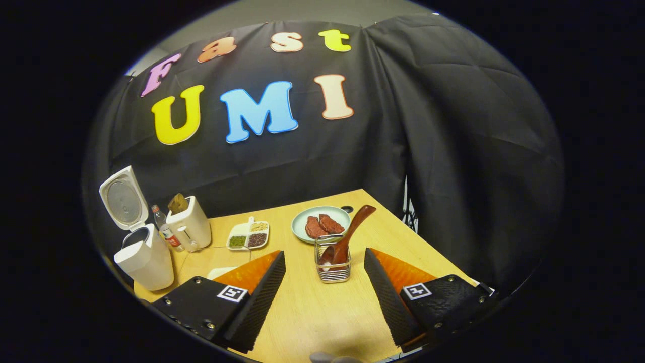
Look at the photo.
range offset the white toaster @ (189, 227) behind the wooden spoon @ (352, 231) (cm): 5.5
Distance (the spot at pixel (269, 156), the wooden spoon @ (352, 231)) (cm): 57.2
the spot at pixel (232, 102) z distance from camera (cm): 56.8
